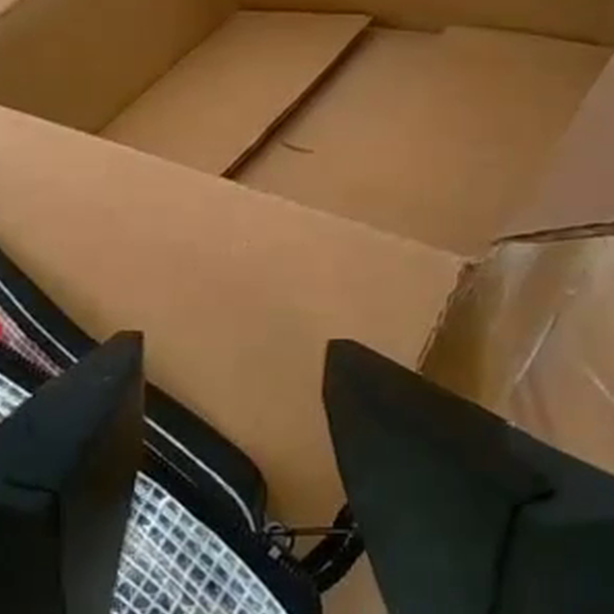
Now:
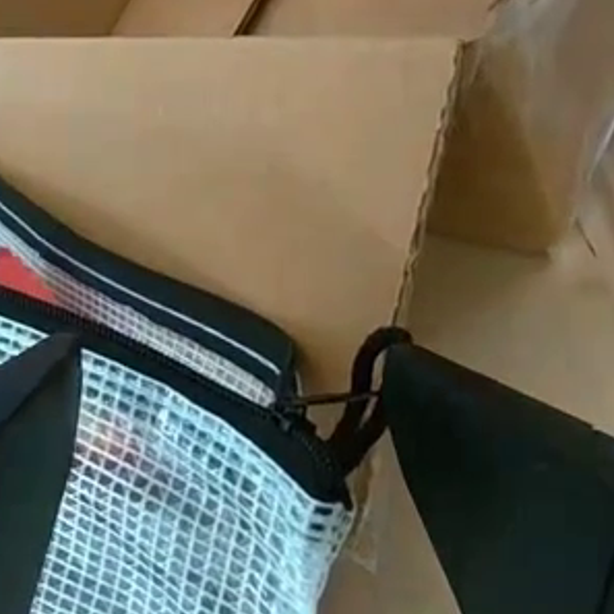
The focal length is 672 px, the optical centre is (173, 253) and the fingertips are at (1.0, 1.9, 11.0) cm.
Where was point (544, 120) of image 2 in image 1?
[499, 338]
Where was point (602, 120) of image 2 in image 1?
[527, 348]
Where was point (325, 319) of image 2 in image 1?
[298, 463]
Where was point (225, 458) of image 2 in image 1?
[210, 571]
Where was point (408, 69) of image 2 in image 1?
[417, 269]
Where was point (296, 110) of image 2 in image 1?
[306, 269]
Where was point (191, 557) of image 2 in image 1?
out of view
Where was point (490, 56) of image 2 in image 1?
[482, 280]
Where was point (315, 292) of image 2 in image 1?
[291, 436]
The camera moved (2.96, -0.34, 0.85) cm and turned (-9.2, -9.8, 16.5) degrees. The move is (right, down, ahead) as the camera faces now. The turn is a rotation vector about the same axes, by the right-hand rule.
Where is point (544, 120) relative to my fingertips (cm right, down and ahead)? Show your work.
Match in image 1: (499, 338)
Lens distortion: small
With the camera's turn undone = (499, 338) rotated by (9.2, 9.8, -16.5) degrees = (652, 110)
Disparity in x = 652 - 544 = 108 px
Pixels from centre = 652 - 173 = 479 px
Depth = (focal length * move right - pixels from centre * move ahead) / disparity = (672 * 2.96 - 479 * 0.85) / 108 = (1989.12 - 407.15) / 108 = 1581.97 / 108 = 14.6 cm
Right of the camera = (x - centre x) * depth / focal length = (544 - 173) * 14.6 / 672 = 8.1 cm
Down from the camera = (y - centre y) * depth / focal length = (120 - 253) * 14.6 / 672 = -2.9 cm
Offset = (right, down, depth) - fingertips = (8.1, -2.9, 14.6) - (1.0, 1.9, 11.0) = (7.1, -4.8, 3.6) cm
Would closing now pinch that exact spot? no
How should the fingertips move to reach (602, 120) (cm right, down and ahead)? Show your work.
Match in image 1: (527, 348)
Lens distortion: small
With the camera's turn undone = (527, 348) rotated by (9.2, 9.8, -16.5) degrees = (688, 111)
Disparity in x = 688 - 602 = 86 px
Pixels from centre = 688 - 173 = 515 px
Depth = (focal length * move right - pixels from centre * move ahead) / disparity = (672 * 2.96 - 515 * 0.85) / 86 = (1989.12 - 437.75) / 86 = 1551.37 / 86 = 18.0 cm
Right of the camera = (x - centre x) * depth / focal length = (602 - 173) * 18.0 / 672 = 11.5 cm
Down from the camera = (y - centre y) * depth / focal length = (120 - 253) * 18.0 / 672 = -3.6 cm
Offset = (right, down, depth) - fingertips = (11.5, -3.6, 18.0) - (1.0, 1.9, 11.0) = (10.5, -5.5, 7.0) cm
Would closing now pinch that exact spot? no
